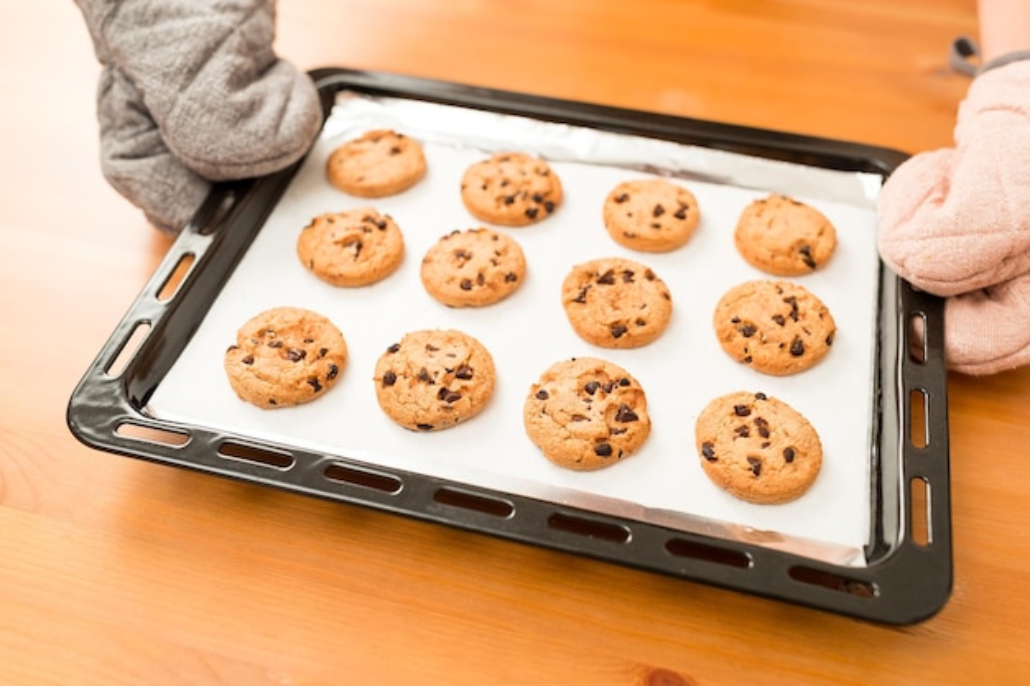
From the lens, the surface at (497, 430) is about 0.716 m away.
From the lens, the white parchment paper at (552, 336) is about 0.765 m away.
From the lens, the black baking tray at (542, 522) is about 0.647 m away.
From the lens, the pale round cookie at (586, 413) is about 0.703 m away.
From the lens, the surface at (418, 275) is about 0.796 m away.
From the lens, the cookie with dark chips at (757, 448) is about 0.685 m away.
